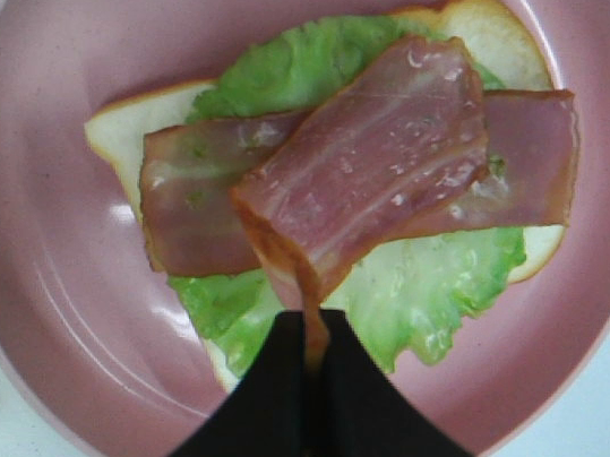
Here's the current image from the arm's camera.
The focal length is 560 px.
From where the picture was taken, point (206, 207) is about 15.0 centimeters away.
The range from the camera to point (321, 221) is 14.4 centimeters.
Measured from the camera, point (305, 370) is 9.8 centimeters away.
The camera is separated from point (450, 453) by 7.0 centimeters.
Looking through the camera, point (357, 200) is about 14.9 centimeters away.
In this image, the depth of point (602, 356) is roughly 24.2 centimeters.
